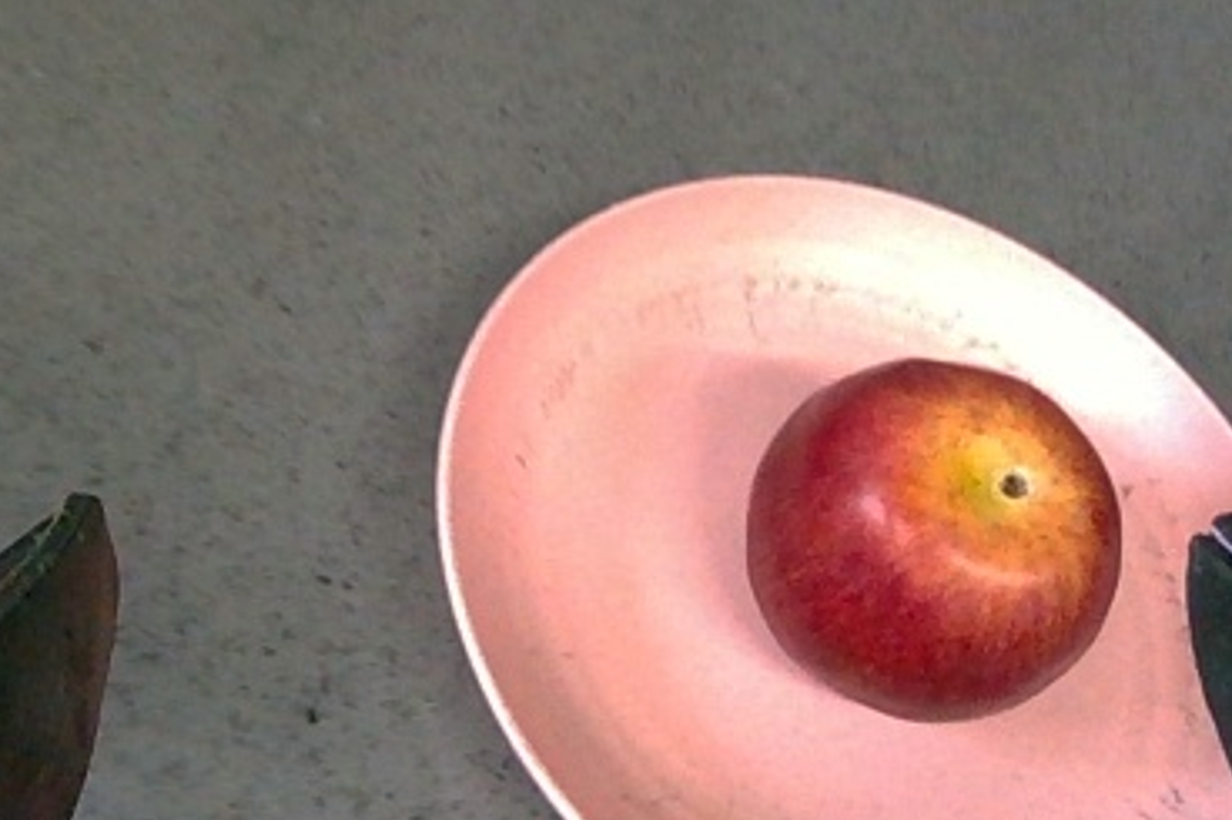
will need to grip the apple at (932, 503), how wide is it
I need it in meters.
0.079 meters
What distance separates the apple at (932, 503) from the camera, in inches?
10.9 inches
